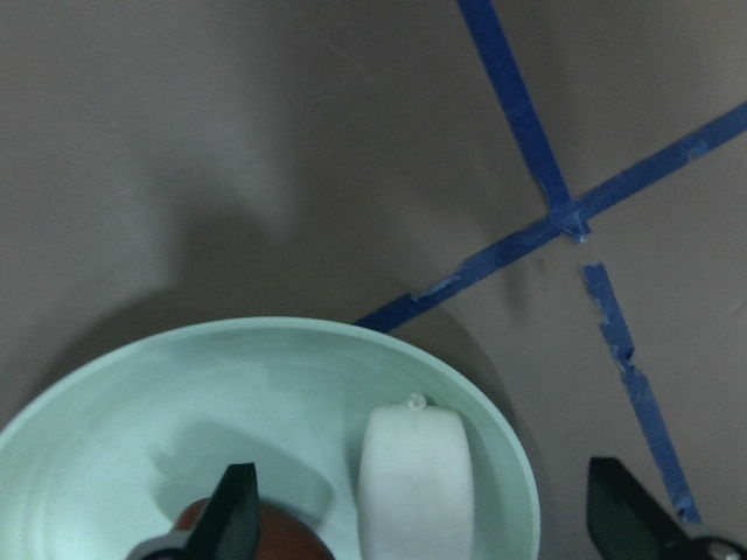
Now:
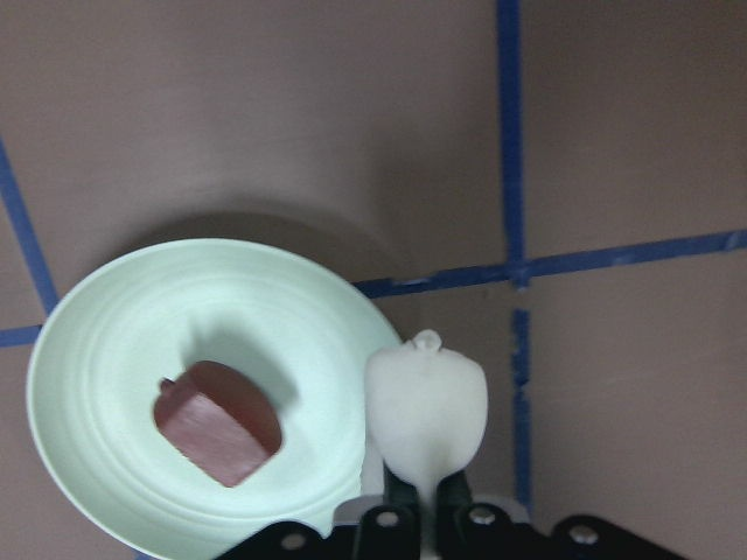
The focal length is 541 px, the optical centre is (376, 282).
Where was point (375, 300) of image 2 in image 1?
[398, 331]
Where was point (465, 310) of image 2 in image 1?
[520, 296]
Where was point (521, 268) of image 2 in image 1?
[572, 213]
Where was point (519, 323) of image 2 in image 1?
[596, 283]
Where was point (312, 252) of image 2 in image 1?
[290, 301]
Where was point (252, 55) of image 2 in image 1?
[94, 58]
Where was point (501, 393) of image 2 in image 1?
[603, 383]
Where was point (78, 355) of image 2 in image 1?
out of view
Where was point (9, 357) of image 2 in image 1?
out of view
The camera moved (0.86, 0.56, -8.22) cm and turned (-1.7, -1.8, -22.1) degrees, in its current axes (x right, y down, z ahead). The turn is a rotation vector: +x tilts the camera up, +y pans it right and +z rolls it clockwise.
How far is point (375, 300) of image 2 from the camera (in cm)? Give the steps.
In image 1: (398, 331)
Lens distortion: small
Corrected for the turn = (398, 331) rotated by (1.7, 1.8, 22.1) degrees = (398, 323)
Shift in x = 398 - 375 = 23 px
Pixels from centre = 398 - 376 = 22 px
Depth = (focal length × move right - pixels from centre × move ahead) / shift = (541 × 0.86 - 22 × (-8.22)) / 23 = (465.26 - (-180.84)) / 23 = 646.1 / 23 = 28.1 cm
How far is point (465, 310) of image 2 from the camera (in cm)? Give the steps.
In image 1: (520, 296)
Lens distortion: small
Corrected for the turn = (520, 296) rotated by (1.7, 1.8, 22.1) degrees = (525, 337)
Shift in x = 525 - 465 = 60 px
Pixels from centre = 525 - 376 = 149 px
Depth = (focal length × move right - pixels from centre × move ahead) / shift = (541 × 0.86 - 149 × (-8.22)) / 60 = (465.26 - (-1224.78)) / 60 = 1690.04 / 60 = 28.2 cm
